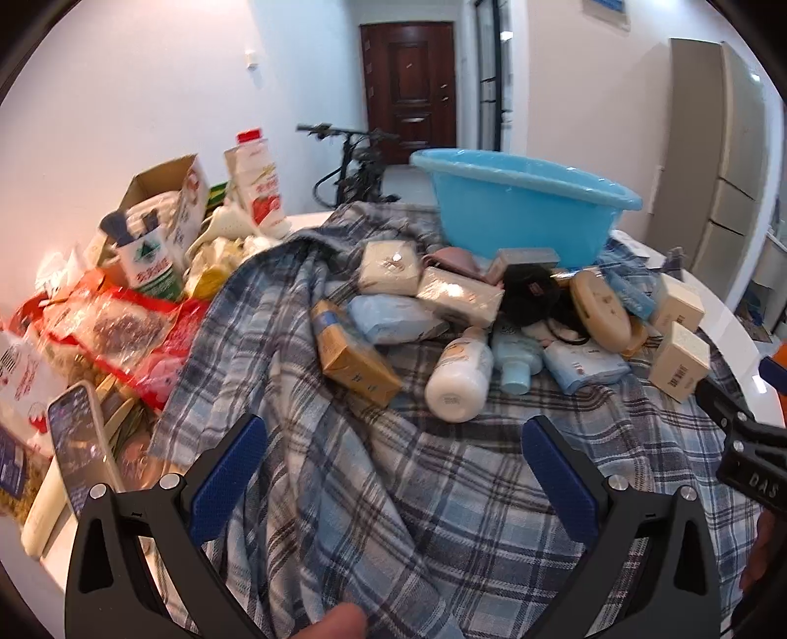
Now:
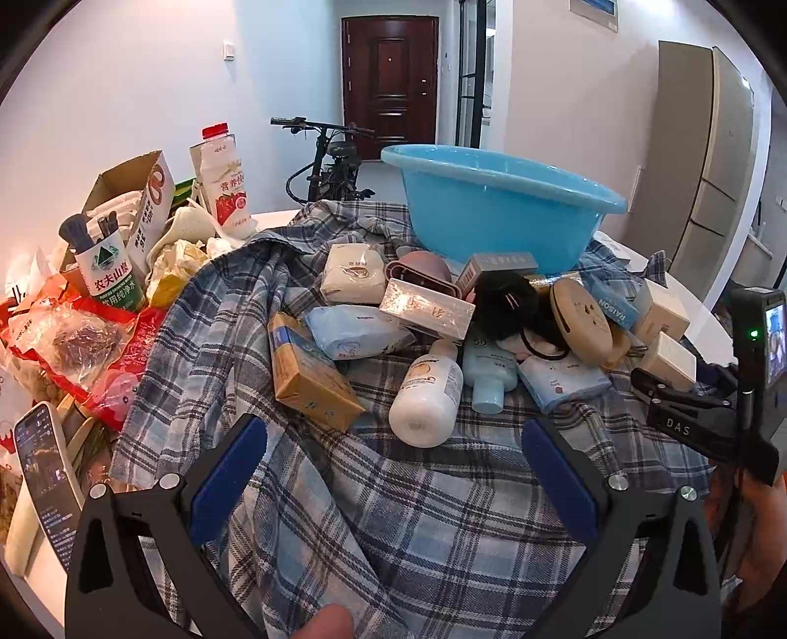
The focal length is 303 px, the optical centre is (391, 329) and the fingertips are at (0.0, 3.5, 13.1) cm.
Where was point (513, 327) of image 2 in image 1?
[537, 315]
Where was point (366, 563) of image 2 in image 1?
[403, 527]
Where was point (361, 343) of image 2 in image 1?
[399, 328]
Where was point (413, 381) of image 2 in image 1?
[448, 359]
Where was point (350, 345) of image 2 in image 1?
[389, 330]
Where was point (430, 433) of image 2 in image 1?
[464, 407]
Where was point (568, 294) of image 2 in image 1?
[588, 285]
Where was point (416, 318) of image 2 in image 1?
[451, 303]
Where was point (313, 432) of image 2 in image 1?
[353, 408]
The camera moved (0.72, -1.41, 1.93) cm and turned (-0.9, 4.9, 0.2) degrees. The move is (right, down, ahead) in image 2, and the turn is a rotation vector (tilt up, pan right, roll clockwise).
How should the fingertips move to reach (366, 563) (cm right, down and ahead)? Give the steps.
In image 1: (403, 527)
Lens distortion: too large to triangulate
Depth by eye ≈ 11.7 cm
Right of the camera ≈ -1.2 cm
Down from the camera ≈ 11.6 cm
From the fingertips = (right, down, depth) - fingertips = (-1.2, 11.6, 11.7) - (0.0, 3.5, 13.1) = (-1.2, 8.1, -1.4) cm
Would closing now pinch that exact spot? no
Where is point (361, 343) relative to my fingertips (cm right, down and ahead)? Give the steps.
In image 1: (399, 328)
Lens distortion: small
Corrected for the turn = (399, 328) rotated by (0.9, -4.9, -0.2) degrees = (373, 323)
Disparity in y = 323 - 343 = -20 px
Pixels from centre = 323 - 329 = -6 px
Depth = (focal length · move down - pixels from centre · move ahead) / disparity = (303 · (-1.41) - (-6) · 1.93) / (-20) = (-427.23 - (-11.58)) / (-20) = -415.65 / (-20) = 20.8 cm
Right of the camera = (x - centre x) · depth / focal length = (361 - 391) · 20.8 / 303 = -2.1 cm
Down from the camera = (y - centre y) · depth / focal length = (343 - 329) · 20.8 / 303 = 1.0 cm
From the fingertips = (right, down, depth) - fingertips = (-2.1, 1.0, 20.8) - (0.0, 3.5, 13.1) = (-2.1, -2.5, 7.7) cm
Would closing now pinch that exact spot? no
